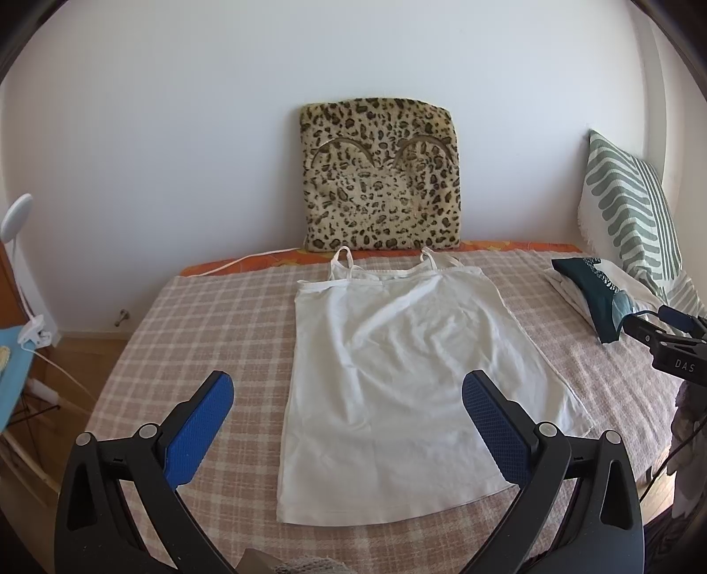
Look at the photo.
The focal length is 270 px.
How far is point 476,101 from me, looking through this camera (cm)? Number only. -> 46.1
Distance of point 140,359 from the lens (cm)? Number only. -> 32.6
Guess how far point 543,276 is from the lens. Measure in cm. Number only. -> 45.6
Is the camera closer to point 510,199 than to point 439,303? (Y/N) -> N.
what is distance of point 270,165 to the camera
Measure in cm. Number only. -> 52.3
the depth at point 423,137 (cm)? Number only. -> 47.9
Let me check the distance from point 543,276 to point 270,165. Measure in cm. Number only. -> 62.1
